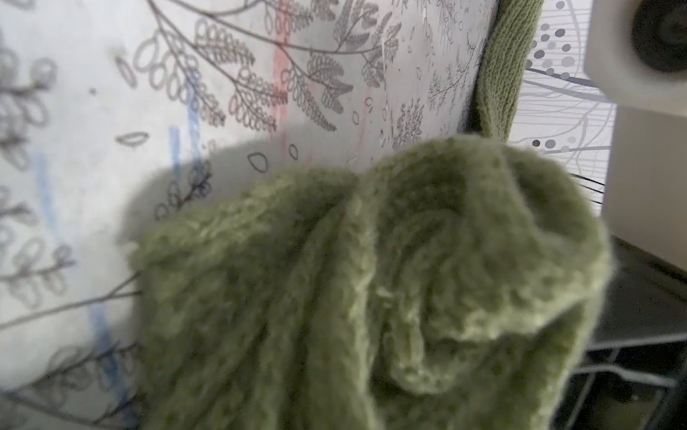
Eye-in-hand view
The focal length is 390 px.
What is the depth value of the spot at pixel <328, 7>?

Somewhere near 3.6 inches.

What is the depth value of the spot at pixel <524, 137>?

Somewhere near 24.7 inches.

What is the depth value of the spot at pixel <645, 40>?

Somewhere near 3.9 inches.

